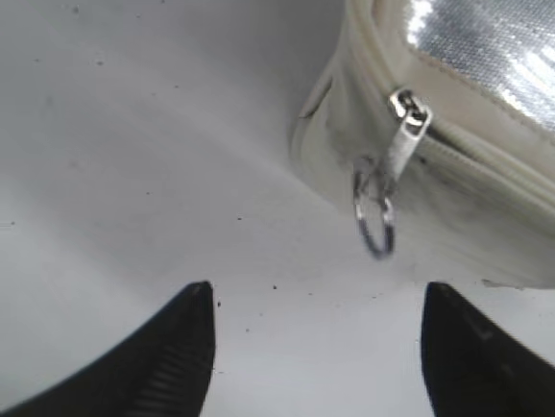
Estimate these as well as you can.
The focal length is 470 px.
In the wrist camera view, aligning the jaws with the bag at (x=459, y=109) takes a move of 3.6 centimeters right and 4.9 centimeters up.
The remaining forward travel before the fingers are even with the bag at (x=459, y=109) is 1.9 centimeters.
